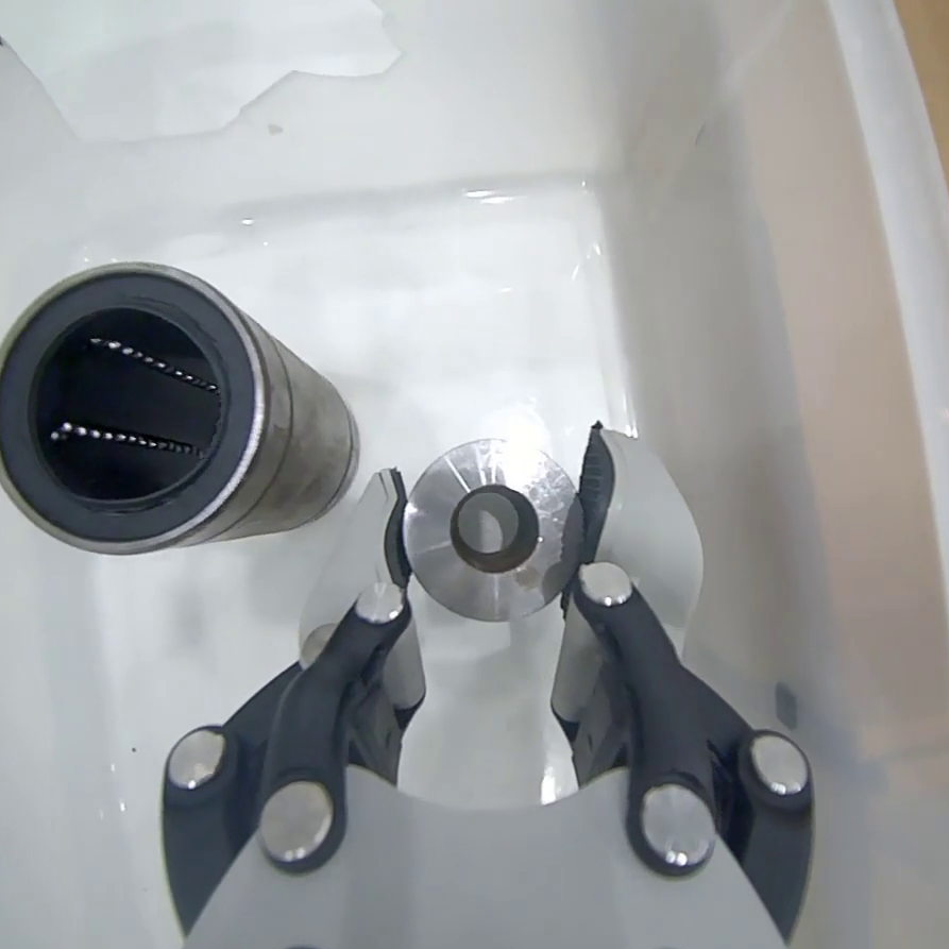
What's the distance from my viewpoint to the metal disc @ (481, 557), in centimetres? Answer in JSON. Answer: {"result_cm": 10.7}
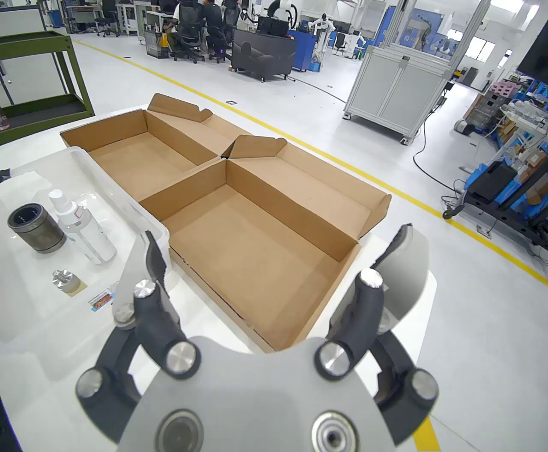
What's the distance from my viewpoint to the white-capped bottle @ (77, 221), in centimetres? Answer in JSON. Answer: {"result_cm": 26.0}
